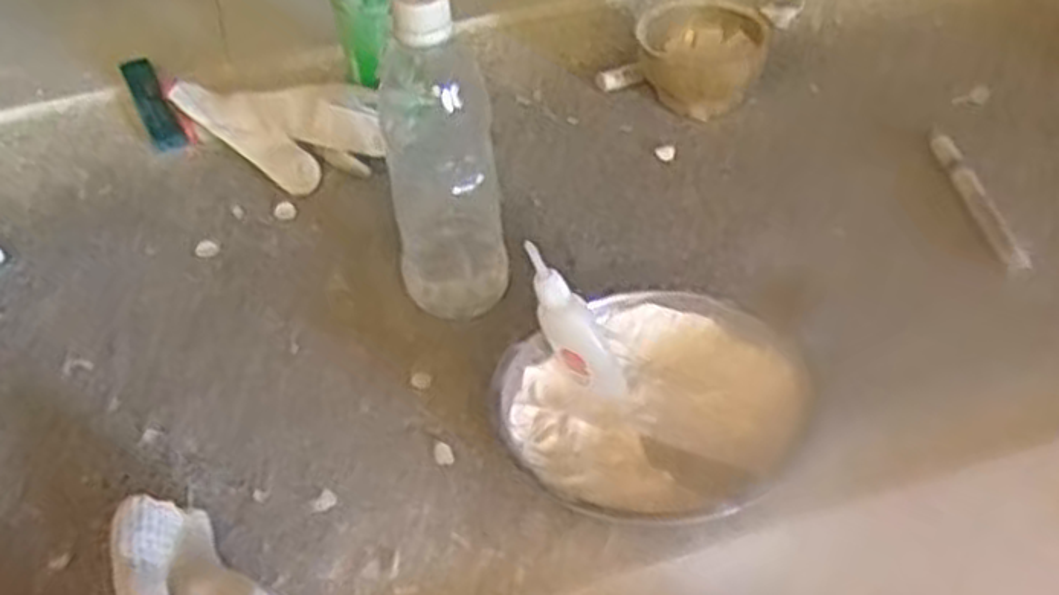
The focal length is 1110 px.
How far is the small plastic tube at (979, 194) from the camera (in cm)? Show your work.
Endpoints: (932, 130), (1022, 270)
True size ≈ 11.0 cm
Size in pixels = √((1022 - 932)² + (270 - 130)²) = 166 px
Distance = focal length × true size / size in pixels = 1110 × 11.0 / 166 = 73.6 cm
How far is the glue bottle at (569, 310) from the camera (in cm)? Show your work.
Endpoints: (525, 240), (612, 398)
True size ≈ 9.4 cm
Size in pixels = √((612 - 525)² + (398 - 240)²) = 180 px
Distance = focal length × true size / size in pixels = 1110 × 9.4 / 180 = 58.0 cm
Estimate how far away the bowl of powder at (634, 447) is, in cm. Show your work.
Endpoints: (490, 397), (813, 397)
True size ≈ 16.9 cm
Size in pixels = 813 - 490 = 323 px
Distance = focal length × true size / size in pixels = 1110 × 16.9 / 323 = 58.1 cm
